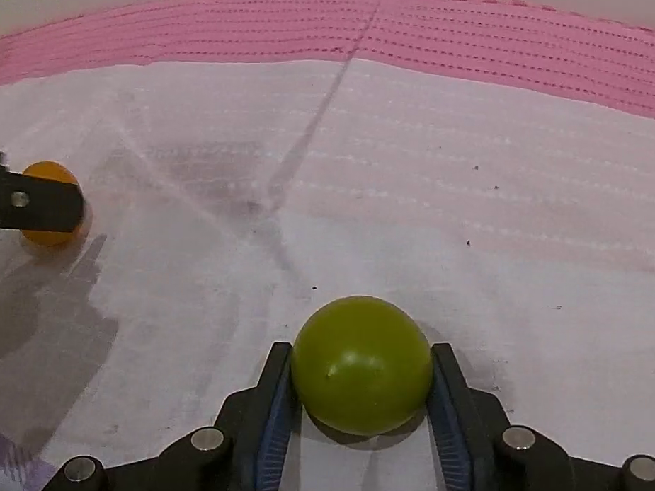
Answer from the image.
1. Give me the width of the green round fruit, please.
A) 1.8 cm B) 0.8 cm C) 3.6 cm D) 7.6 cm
C)
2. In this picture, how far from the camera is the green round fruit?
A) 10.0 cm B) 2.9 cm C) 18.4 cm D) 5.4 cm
A)
